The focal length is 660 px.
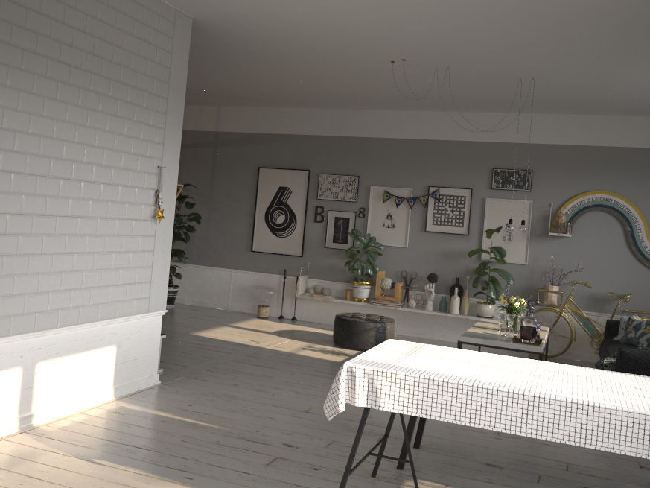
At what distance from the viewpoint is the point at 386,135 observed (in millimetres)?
8918

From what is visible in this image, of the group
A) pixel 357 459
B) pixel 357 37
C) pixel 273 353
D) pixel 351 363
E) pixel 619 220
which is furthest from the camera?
pixel 619 220

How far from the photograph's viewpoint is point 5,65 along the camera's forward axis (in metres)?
3.70

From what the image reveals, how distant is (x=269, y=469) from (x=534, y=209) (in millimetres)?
5567

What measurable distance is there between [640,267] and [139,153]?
5.98 m

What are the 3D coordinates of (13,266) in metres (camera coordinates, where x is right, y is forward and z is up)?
(-1.83, 3.92, -0.13)

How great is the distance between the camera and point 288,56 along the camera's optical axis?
6352 millimetres

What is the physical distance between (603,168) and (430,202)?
2.16m

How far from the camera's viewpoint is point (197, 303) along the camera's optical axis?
9.96 m

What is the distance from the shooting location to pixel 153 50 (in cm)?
490

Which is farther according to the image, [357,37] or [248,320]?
[248,320]

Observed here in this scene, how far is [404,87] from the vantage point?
7.32 meters

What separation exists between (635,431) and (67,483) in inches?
106

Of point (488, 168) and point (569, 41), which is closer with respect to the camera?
point (569, 41)

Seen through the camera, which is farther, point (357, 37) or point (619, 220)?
point (619, 220)

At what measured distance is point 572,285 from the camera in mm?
7825

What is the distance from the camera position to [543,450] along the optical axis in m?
4.55

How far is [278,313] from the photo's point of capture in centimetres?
949

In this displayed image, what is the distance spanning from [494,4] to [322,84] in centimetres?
340

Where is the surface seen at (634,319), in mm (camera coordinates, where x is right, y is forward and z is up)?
(3237, 6876, -792)

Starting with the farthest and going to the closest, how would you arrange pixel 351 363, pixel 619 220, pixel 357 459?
pixel 619 220 → pixel 357 459 → pixel 351 363

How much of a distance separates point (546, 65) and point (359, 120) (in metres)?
3.57

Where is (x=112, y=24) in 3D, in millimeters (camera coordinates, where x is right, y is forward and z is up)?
(-1455, 4468, 1506)
